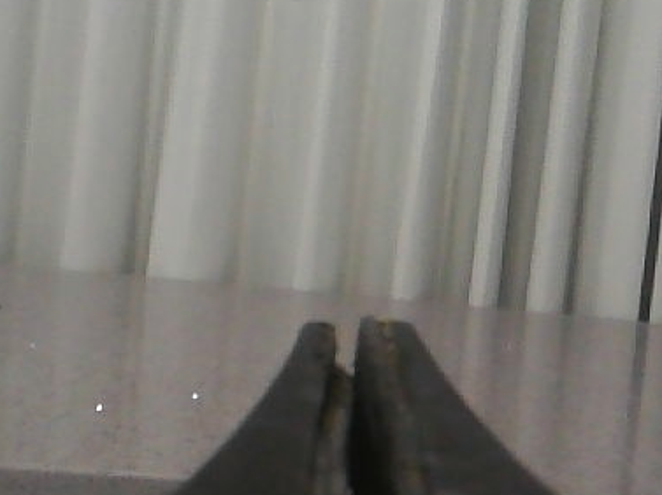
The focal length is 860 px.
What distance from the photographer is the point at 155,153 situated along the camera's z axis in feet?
3.807

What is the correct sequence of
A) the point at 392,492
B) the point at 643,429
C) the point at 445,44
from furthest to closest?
the point at 445,44 → the point at 643,429 → the point at 392,492

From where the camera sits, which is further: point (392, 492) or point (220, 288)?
point (220, 288)

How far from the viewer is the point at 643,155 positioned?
1.143 metres

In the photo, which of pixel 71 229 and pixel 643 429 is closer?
pixel 643 429

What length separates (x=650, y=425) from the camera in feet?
2.340

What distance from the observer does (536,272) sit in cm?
116.7

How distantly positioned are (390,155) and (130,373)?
1.740ft

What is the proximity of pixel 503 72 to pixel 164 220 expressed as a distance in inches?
19.30

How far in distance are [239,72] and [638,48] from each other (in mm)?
531

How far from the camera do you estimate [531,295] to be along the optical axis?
117.2 centimetres

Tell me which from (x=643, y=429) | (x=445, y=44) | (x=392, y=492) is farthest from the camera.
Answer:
(x=445, y=44)

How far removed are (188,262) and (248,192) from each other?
122 millimetres

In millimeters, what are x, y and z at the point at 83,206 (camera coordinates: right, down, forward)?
(-327, -55, 1153)

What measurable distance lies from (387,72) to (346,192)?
168 mm

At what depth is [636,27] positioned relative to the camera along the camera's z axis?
1.118 metres

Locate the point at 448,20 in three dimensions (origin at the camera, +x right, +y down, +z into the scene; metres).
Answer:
(0.154, -0.298, 1.109)

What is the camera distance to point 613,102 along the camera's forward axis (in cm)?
113.5

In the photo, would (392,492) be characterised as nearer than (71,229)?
Yes

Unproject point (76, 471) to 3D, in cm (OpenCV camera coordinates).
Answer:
(-15.2, 13.3, 53.4)

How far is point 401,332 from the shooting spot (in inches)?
4.62

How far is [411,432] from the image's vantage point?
89 mm

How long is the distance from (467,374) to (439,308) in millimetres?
320
